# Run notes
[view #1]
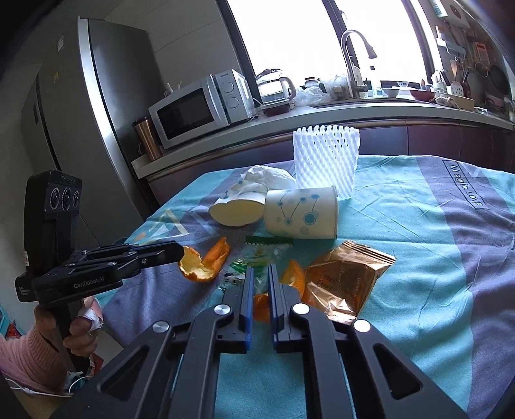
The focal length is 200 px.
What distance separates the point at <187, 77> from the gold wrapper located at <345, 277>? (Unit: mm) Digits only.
1323
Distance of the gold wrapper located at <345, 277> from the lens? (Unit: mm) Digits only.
142
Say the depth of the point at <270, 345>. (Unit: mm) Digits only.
133
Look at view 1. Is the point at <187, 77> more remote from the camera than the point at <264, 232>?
Yes
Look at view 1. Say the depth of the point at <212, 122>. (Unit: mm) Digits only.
748
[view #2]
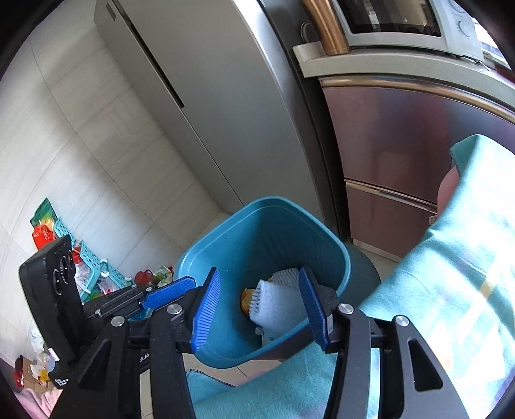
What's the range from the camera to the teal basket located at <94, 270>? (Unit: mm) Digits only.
781
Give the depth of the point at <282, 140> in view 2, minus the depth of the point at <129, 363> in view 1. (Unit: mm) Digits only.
448
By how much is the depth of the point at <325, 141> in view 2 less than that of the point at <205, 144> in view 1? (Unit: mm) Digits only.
128
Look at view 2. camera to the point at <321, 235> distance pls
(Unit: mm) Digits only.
216
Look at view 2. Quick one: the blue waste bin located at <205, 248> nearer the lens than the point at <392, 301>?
No
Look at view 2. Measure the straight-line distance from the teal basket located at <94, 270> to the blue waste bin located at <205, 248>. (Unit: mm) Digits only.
984
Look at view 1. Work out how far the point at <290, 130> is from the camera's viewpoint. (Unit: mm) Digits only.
588
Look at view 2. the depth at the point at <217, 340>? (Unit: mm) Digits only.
215
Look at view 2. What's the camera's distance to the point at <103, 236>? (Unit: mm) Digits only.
959
